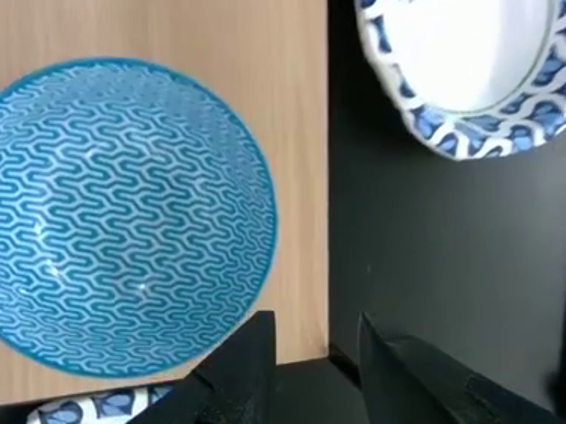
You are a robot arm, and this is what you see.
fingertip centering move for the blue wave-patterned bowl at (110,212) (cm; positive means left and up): [+7.2, +0.8]
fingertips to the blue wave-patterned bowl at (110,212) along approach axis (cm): 7.4
